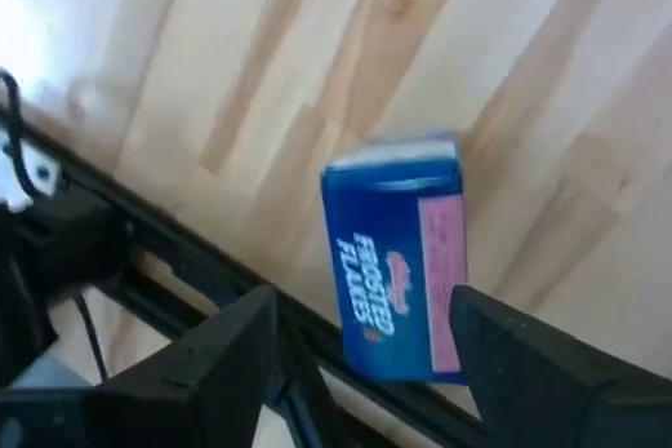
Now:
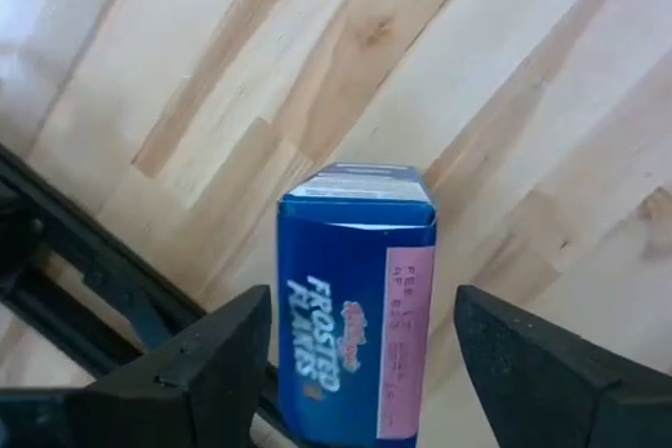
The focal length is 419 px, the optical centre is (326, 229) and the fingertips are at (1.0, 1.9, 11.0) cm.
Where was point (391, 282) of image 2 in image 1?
[426, 231]
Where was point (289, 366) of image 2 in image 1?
[349, 314]
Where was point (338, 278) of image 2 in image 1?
[380, 233]
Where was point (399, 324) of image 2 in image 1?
[438, 268]
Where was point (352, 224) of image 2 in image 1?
[387, 186]
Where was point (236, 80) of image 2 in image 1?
[279, 75]
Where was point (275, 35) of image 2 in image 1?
[308, 27]
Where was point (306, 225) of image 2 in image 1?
[347, 191]
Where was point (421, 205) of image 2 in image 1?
[446, 161]
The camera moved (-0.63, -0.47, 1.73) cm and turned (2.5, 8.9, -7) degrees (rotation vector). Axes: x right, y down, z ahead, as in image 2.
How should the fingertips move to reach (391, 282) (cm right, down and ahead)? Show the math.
In image 1: (426, 231)
Lens distortion: small
With the camera's turn undone = (426, 231) rotated by (-2.5, -8.9, 7) degrees = (357, 257)
Parallax in x = 357 - 391 = -34 px
Pixels from centre = 357 - 326 = 31 px
Depth = (focal length × move right - pixels from centre × move ahead) / parallax = (419 × (-0.63) - 31 × 1.73) / (-34) = (-263.97 - 53.63) / (-34) = -317.6 / (-34) = 9.3 cm
Right of the camera = (x - centre x) × depth / focal length = (391 - 326) × 9.3 / 419 = 1.4 cm
Down from the camera = (y - centre y) × depth / focal length = (282 - 229) × 9.3 / 419 = 1.2 cm
From the fingertips = (right, down, depth) - fingertips = (1.4, 1.2, 9.3) - (1.0, 1.9, 11.0) = (0.4, -0.7, -1.7) cm
Between the fingers? maybe
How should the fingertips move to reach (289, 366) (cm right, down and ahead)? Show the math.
In image 1: (349, 314)
Lens distortion: small
With the camera's turn undone = (349, 314) rotated by (-2.5, -8.9, 7) degrees = (272, 332)
Parallax in y = 332 - 366 = -34 px
Pixels from centre = 332 - 229 = 103 px
Depth = (focal length × move down - pixels from centre × move ahead) / parallax = (419 × (-0.47) - 103 × 1.73) / (-34) = (-196.93 - 178.19) / (-34) = -375.12 / (-34) = 11.0 cm
Right of the camera = (x - centre x) × depth / focal length = (289 - 326) × 11.0 / 419 = -1.0 cm
Down from the camera = (y - centre y) × depth / focal length = (366 - 229) × 11.0 / 419 = 3.6 cm
From the fingertips = (right, down, depth) - fingertips = (-1.0, 3.6, 11.0) - (1.0, 1.9, 11.0) = (-2.0, 1.7, 0.0) cm
Between the fingers? maybe
